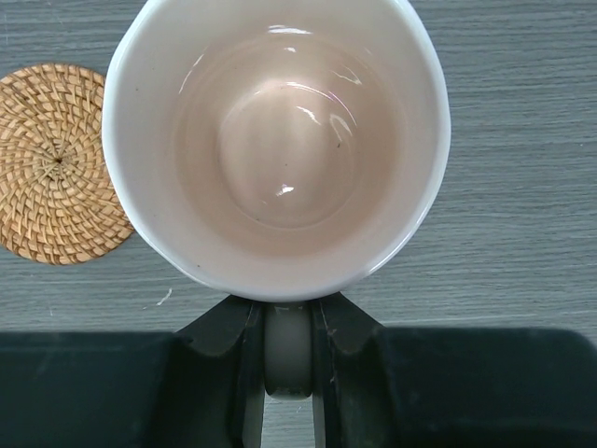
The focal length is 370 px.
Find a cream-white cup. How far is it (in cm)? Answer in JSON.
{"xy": [276, 130], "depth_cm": 12.7}
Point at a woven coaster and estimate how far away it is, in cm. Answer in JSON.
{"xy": [62, 217], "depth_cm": 19.7}
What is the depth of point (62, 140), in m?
0.195
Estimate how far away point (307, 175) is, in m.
0.127
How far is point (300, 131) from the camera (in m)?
0.127
